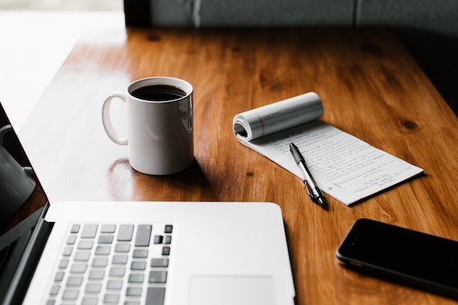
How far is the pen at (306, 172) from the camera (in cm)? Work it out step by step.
Edges: (288, 143), (322, 207)
True size across the view ≈ 10.1 cm
Size in the image = √((322 - 288)² + (207 - 143)²) = 72 px
Focal length ≈ 580 px
Distance = focal length × true size / size in the image = 580 × 10.1 / 72 = 81.4 cm
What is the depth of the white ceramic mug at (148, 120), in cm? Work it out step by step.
Edges: (151, 76), (151, 175)
True size across the view ≈ 13.8 cm
Size in the image = 175 - 76 = 99 px
Distance = focal length × true size / size in the image = 580 × 13.8 / 99 = 80.8 cm
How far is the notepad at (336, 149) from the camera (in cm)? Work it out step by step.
Edges: (232, 119), (422, 171)
True size across the view ≈ 30.7 cm
Size in the image = √((422 - 232)² + (171 - 119)²) = 197 px
Distance = focal length × true size / size in the image = 580 × 30.7 / 197 = 90.4 cm
